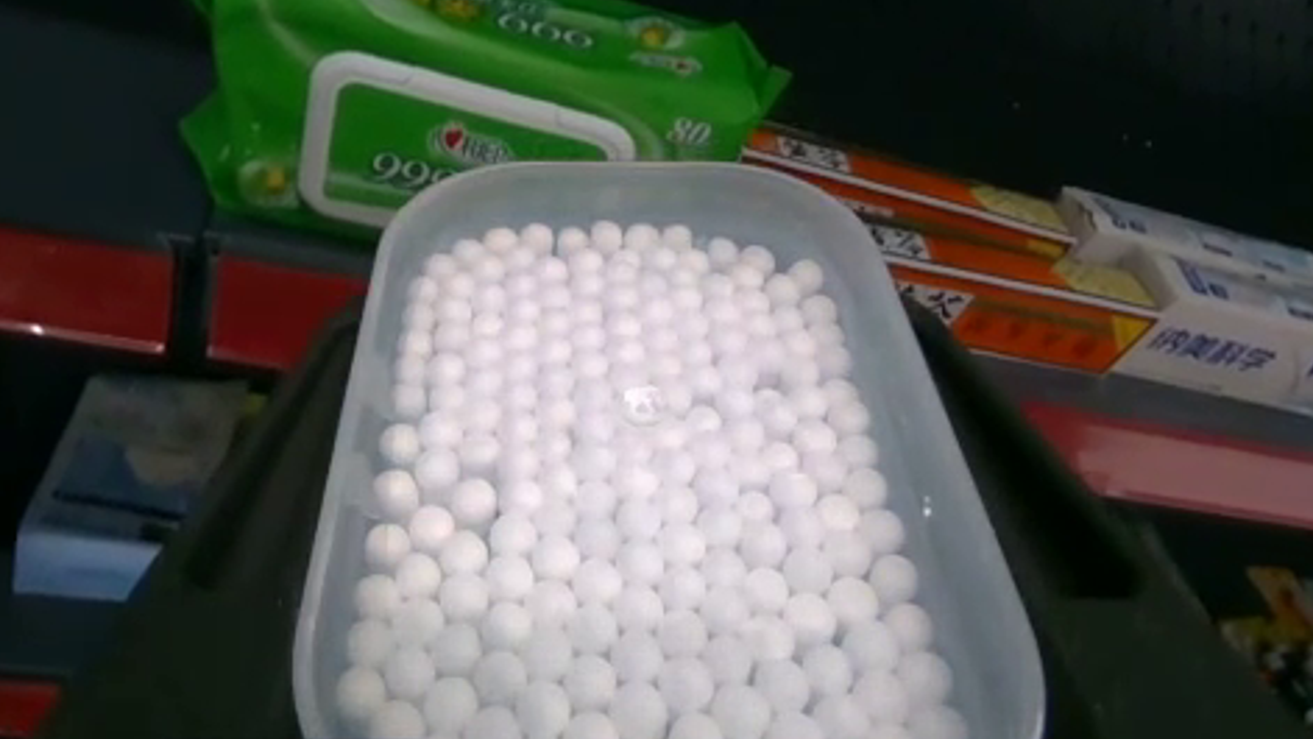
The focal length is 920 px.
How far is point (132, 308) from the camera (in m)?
0.354
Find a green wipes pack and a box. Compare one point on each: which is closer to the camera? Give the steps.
Green wipes pack: at (419, 68), depth ≈ 30.7 cm
Box: at (1286, 347), depth ≈ 45.1 cm
Compare the depths: 30.7 < 45.1
Answer: green wipes pack
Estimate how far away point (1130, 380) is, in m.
0.454
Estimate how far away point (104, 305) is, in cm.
35.3
